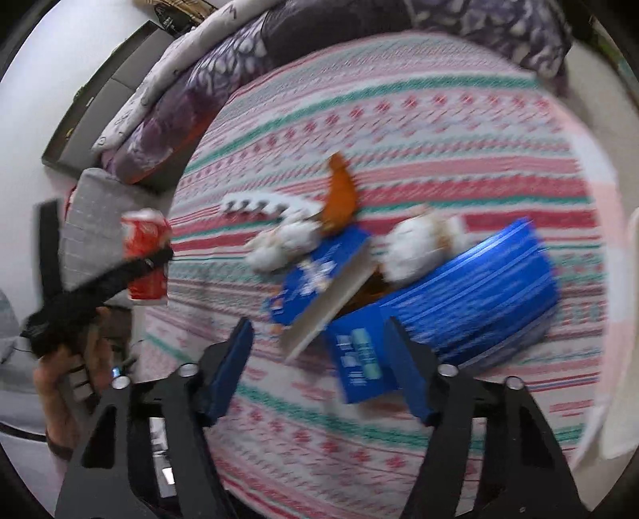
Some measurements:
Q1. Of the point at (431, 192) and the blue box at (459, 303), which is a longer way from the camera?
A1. Farther: the point at (431, 192)

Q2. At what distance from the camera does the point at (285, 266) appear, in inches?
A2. 9.0 in, roughly.

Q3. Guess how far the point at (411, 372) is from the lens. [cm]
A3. Depth: 8.0 cm.

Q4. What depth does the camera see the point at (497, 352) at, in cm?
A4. 12.6 cm.

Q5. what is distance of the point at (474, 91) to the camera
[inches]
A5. Maybe 6.4 in.

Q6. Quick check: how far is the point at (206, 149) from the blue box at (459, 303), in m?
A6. Close to 0.438 m.

